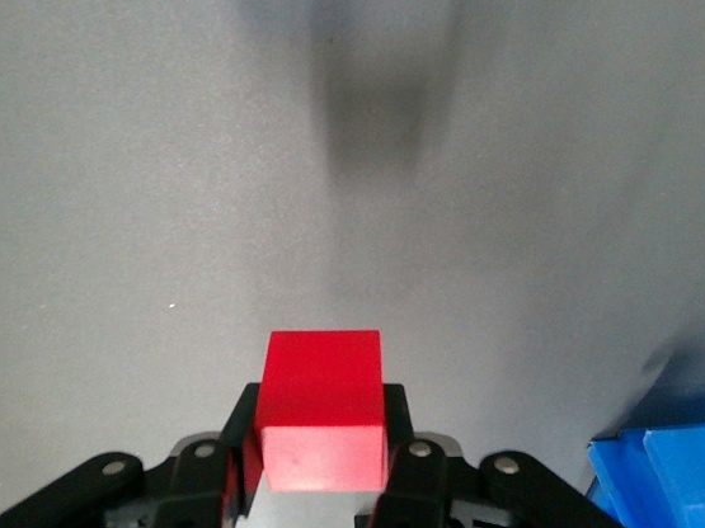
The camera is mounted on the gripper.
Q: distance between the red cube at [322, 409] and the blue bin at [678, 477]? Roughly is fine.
26 cm
